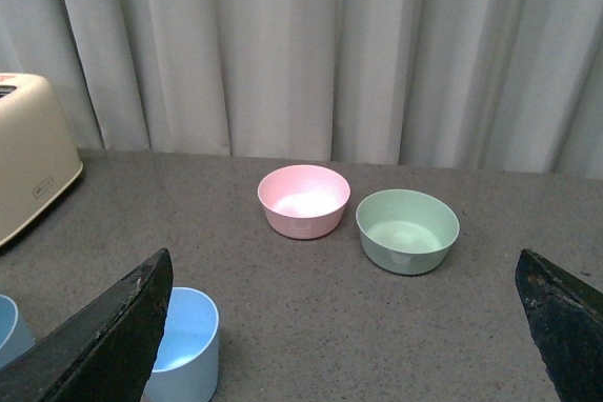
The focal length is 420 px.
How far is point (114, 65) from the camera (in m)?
0.637
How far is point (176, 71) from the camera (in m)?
0.638
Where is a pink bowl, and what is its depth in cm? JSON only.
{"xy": [302, 197], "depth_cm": 59.7}
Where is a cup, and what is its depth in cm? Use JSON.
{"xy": [180, 386], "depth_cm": 30.6}
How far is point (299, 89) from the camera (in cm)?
63.5
